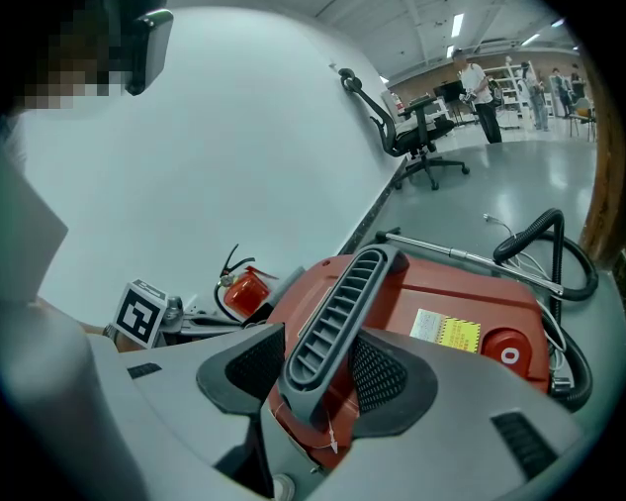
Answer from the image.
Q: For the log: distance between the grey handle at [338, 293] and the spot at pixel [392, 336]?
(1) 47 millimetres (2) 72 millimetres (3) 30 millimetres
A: 1
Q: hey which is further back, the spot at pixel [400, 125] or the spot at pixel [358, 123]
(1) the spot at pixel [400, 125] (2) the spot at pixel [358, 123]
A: 2
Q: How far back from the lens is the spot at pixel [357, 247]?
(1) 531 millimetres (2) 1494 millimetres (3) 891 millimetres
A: 3
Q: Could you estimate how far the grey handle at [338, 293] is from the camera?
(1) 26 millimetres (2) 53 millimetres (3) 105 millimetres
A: 3
